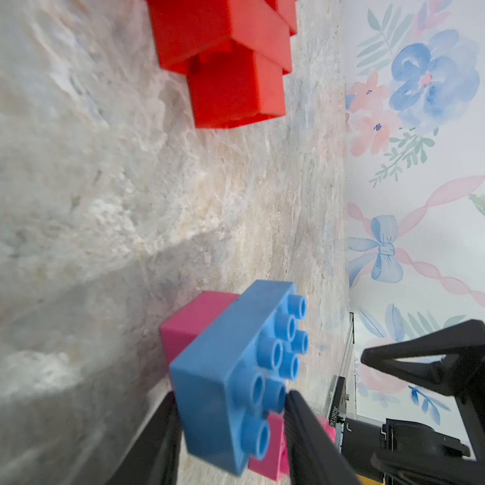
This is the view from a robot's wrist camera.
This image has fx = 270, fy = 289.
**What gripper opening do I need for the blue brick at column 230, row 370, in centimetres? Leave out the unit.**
3.3

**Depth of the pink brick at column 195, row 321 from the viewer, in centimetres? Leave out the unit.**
9.8

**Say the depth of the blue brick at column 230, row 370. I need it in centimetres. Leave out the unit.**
7.2

